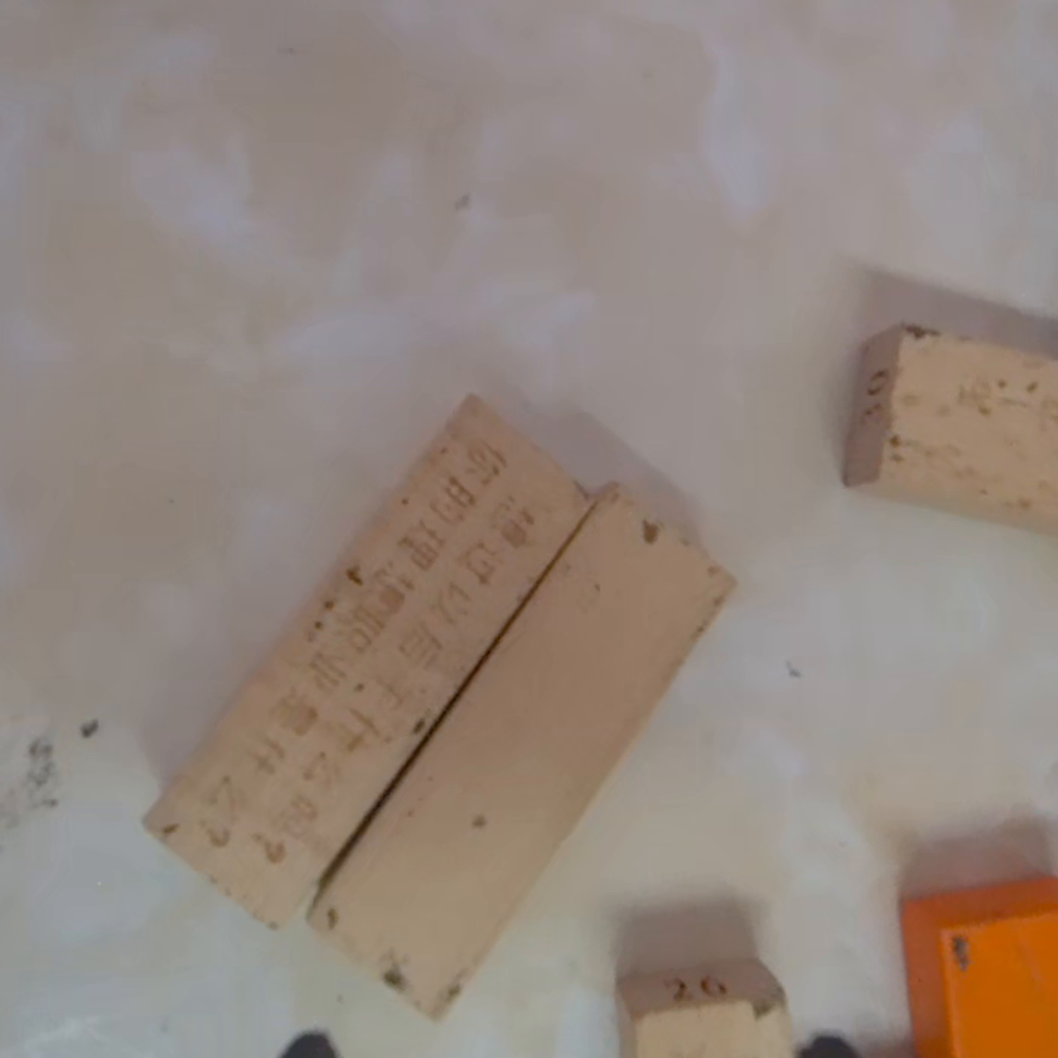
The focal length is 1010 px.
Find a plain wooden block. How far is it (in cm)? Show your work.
Position in the image: (265, 801)
Opposite edges: (302, 609), (441, 713)
Size in pixels = √((441 − 302)² + (713 − 609)²) = 174 px
True size ≈ 2.5 cm
Distance = focal length × true size ÷ size in pixels = 1010 × 2.5 ÷ 174 = 14.5 cm
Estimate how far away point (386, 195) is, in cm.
16.6
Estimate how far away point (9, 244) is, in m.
0.158
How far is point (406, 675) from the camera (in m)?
0.149
